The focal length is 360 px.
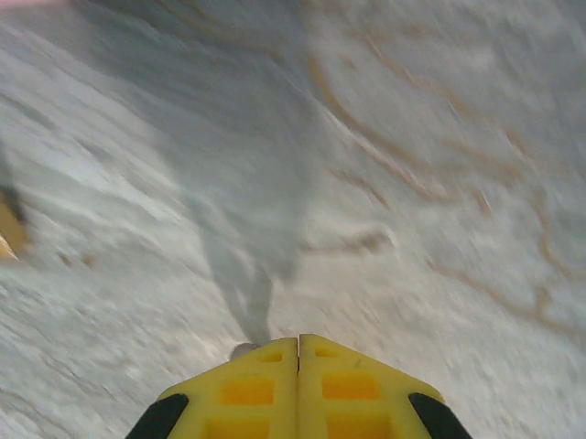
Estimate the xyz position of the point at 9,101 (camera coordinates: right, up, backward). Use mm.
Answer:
(-82, 34, -102)

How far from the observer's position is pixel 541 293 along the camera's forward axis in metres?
0.092

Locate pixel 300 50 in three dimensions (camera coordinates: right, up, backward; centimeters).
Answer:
(0.2, 4.3, -8.9)

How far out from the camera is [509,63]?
8.4 cm

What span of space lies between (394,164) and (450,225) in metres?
0.022

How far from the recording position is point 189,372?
11.0 cm

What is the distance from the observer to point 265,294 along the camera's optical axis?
0.102 m

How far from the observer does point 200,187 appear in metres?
0.099

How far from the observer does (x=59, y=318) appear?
113mm

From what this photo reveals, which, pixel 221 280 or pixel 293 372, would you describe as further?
pixel 221 280

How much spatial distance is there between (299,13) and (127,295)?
9.3cm

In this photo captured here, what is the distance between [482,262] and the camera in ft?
0.304

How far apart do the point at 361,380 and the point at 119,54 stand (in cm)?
10.1

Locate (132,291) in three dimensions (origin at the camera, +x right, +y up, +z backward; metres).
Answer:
(-0.049, -0.022, -0.108)

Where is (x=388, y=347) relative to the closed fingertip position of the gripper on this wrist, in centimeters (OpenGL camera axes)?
(2.5, 0.0, -0.7)

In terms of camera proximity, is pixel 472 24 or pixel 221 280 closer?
pixel 472 24

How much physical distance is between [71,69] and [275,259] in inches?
3.05

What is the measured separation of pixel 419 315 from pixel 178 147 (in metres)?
0.081

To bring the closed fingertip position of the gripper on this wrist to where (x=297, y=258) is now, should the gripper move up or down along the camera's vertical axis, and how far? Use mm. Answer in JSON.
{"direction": "up", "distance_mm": 25}

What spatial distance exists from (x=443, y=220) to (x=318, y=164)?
0.117 ft

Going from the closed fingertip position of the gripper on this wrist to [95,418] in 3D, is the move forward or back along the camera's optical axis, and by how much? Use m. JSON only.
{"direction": "forward", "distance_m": 0.025}

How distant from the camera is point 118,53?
0.096 meters

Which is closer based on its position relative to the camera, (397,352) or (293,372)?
(293,372)

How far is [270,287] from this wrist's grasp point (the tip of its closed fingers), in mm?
20

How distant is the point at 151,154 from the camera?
0.326ft
